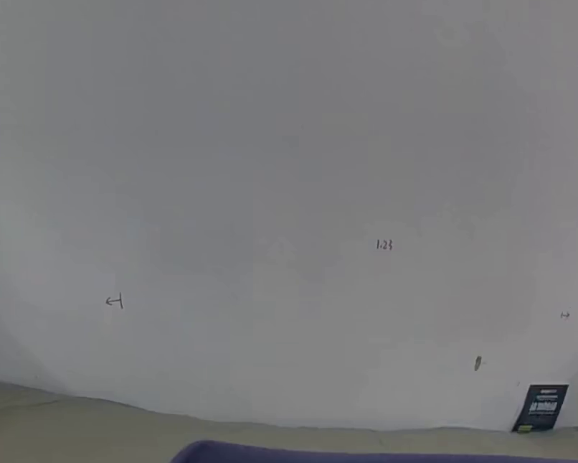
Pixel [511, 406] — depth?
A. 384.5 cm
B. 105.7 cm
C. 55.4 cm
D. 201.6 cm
B. 105.7 cm

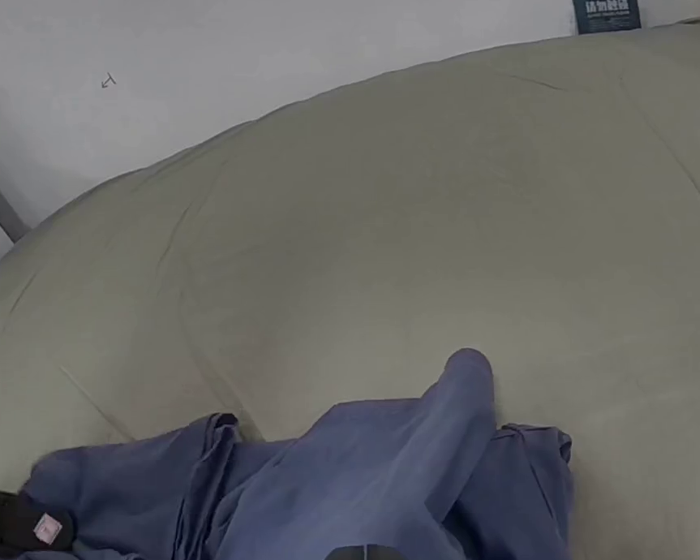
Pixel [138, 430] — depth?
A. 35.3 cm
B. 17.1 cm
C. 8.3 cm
A. 35.3 cm

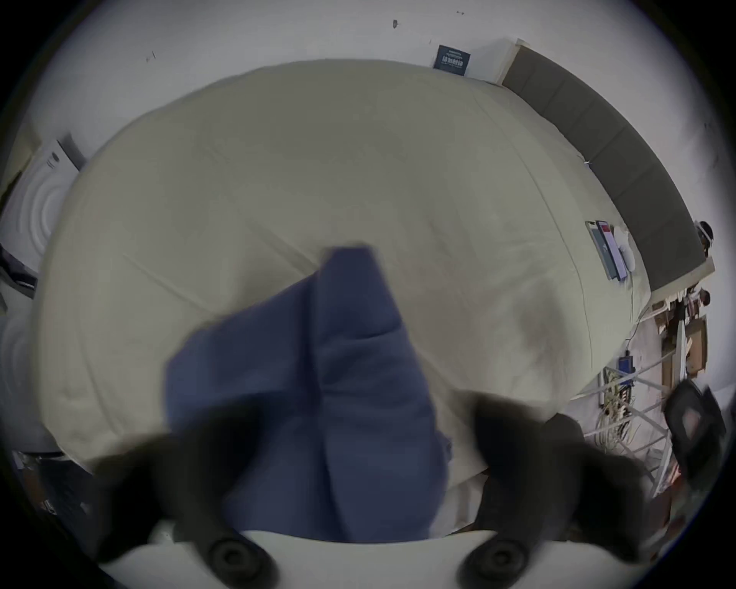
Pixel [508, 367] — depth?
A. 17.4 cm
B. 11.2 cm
A. 17.4 cm

